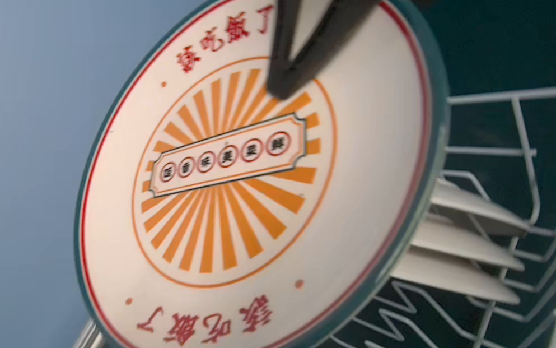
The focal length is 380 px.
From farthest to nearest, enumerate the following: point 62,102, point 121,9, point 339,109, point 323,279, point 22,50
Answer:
point 121,9, point 62,102, point 22,50, point 339,109, point 323,279

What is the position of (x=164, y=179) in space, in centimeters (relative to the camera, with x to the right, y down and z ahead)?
(-6.5, 0.4, 20.7)

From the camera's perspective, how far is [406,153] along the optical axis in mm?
145

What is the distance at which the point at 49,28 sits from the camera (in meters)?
0.456

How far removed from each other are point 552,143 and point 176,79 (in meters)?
0.368

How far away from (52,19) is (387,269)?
20.60 inches

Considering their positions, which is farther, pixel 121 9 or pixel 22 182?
pixel 121 9

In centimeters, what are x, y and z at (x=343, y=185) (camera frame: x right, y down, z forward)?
(2.3, 0.5, 15.8)

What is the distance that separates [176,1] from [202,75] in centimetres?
45.1

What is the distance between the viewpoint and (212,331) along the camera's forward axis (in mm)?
148

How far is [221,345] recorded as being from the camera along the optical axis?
0.464 feet

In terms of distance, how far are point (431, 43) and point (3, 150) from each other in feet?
1.597

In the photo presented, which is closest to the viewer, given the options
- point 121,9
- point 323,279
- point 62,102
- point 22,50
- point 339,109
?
point 323,279

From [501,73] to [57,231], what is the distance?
581mm

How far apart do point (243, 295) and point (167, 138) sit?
0.349 feet

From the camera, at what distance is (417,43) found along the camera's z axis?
6.12 inches

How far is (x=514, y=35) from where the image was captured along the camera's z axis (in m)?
0.534

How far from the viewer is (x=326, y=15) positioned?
0.172 m

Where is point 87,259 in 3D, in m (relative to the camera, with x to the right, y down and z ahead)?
(-0.110, 0.047, 0.197)

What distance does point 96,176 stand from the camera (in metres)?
0.223

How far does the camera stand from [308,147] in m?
0.175

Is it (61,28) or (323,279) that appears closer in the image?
(323,279)

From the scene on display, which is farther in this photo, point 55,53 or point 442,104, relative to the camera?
point 55,53
